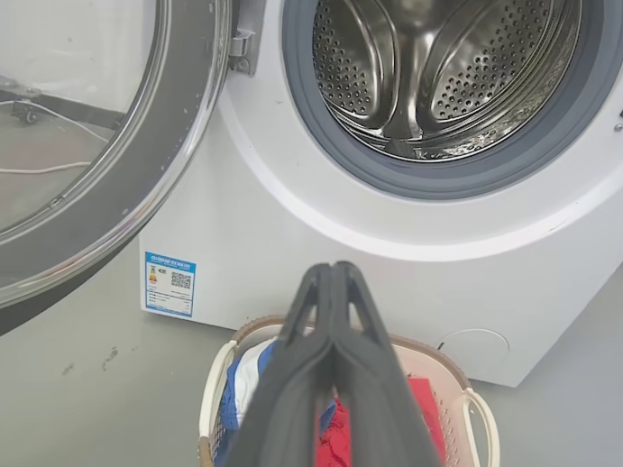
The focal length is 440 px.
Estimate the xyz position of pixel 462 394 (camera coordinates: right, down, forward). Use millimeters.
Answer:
(185, 198, 522)

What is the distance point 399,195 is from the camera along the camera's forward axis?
53.4 cm

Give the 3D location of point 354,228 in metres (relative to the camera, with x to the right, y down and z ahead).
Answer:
(0.055, -0.006, 0.564)

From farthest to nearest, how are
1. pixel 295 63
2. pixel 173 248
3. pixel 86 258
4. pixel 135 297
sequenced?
1. pixel 135 297
2. pixel 173 248
3. pixel 295 63
4. pixel 86 258

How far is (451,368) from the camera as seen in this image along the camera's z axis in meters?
0.545

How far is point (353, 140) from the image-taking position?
1.705 feet

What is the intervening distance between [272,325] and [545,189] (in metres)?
0.368

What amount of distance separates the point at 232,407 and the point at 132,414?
0.674 ft

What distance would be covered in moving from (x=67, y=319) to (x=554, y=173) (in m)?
0.702

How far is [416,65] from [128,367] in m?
0.694

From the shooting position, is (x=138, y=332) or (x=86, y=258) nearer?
(x=86, y=258)

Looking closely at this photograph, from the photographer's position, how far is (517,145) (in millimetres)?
496

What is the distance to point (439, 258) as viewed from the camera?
558 millimetres

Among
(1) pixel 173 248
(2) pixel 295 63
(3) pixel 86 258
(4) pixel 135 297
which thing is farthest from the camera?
(4) pixel 135 297

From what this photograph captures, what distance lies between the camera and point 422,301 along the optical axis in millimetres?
604

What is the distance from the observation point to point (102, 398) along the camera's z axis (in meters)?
0.593

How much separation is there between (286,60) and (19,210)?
0.279 meters

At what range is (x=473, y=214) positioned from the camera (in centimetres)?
53.5

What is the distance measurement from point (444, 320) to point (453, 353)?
78mm

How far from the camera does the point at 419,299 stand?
0.602 m

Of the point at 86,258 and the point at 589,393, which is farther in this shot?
the point at 589,393

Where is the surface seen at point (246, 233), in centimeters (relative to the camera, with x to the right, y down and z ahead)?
(-8.2, 0.1, 57.1)
